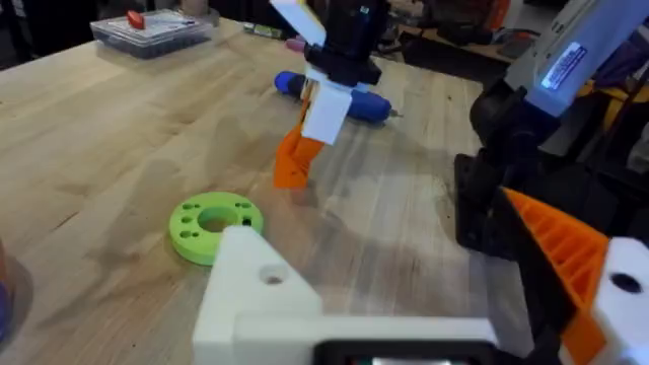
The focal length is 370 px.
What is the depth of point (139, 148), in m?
0.47
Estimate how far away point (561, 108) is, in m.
0.38
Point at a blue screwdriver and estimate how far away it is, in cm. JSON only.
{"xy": [370, 110], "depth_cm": 60.1}
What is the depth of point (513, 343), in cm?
32.7
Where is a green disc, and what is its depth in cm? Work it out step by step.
Location: (213, 211)
Opposite edges: (175, 247), (248, 200)
Span in pixels = sqrt((248 - 175)^2 + (247 - 200)^2) = 87 px
Real span ≈ 8.7 cm
Distance from the camera = focal length * real span / span in pixels = 370 * 8.7 / 87 = 37.0 cm
